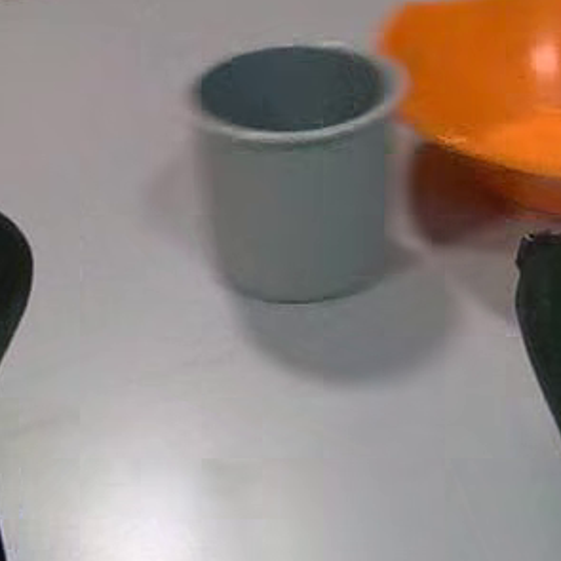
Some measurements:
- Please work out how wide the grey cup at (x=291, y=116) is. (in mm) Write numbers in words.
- Sixty-eight millimetres
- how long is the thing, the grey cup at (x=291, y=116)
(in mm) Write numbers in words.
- One hundred six millimetres
